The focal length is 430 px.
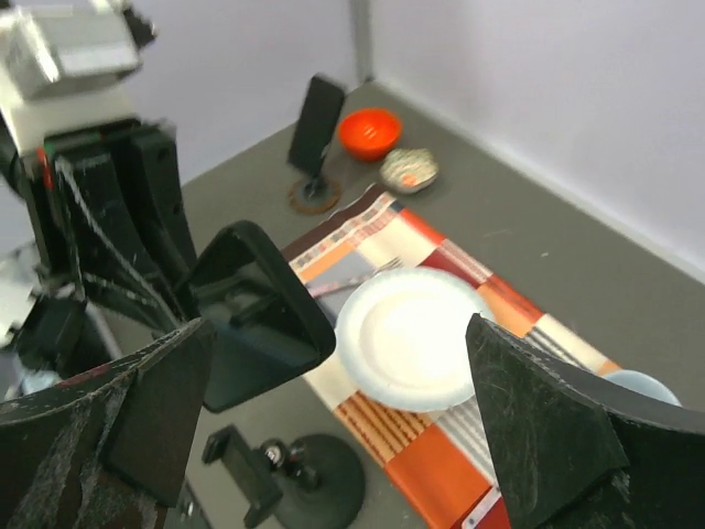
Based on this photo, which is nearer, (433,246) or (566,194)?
(433,246)

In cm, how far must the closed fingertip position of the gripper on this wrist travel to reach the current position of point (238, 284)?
7.3

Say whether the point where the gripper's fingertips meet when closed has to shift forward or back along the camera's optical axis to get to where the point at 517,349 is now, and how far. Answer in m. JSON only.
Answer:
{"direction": "back", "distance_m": 0.038}

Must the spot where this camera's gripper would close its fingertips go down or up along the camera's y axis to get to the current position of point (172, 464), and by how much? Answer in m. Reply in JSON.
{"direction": "down", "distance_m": 0.031}

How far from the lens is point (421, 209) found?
2.409 feet

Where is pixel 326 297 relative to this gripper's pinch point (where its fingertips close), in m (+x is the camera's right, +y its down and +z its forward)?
(-0.035, 0.023, 0.501)

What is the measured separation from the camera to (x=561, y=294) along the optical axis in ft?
2.02

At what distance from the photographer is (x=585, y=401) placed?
0.261ft

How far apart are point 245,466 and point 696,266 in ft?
2.22

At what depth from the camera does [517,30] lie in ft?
2.17

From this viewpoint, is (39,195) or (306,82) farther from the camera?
(306,82)

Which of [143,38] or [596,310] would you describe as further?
[596,310]

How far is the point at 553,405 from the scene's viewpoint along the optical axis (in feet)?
0.29

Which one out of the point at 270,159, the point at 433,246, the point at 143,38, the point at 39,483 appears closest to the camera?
the point at 39,483

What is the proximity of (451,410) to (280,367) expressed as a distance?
386 mm

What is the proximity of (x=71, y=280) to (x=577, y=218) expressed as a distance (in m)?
0.70

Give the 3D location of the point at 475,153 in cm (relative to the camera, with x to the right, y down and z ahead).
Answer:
(23.0, -21.4, 80.5)

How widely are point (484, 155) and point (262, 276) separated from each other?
0.70 meters

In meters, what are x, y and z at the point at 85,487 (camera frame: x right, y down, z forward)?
(-0.047, 0.038, 0.075)

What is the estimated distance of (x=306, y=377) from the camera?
57.8 cm

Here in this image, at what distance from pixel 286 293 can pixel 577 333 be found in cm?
52.2

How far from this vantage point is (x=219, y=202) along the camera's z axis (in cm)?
78.9

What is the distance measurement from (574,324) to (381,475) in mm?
329

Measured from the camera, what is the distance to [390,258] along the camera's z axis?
678 mm

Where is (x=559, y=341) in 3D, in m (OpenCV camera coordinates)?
(0.274, 0.097, 0.569)

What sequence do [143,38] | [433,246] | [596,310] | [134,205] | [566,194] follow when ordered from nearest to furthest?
[143,38]
[134,205]
[596,310]
[433,246]
[566,194]

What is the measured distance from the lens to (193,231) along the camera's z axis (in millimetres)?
753
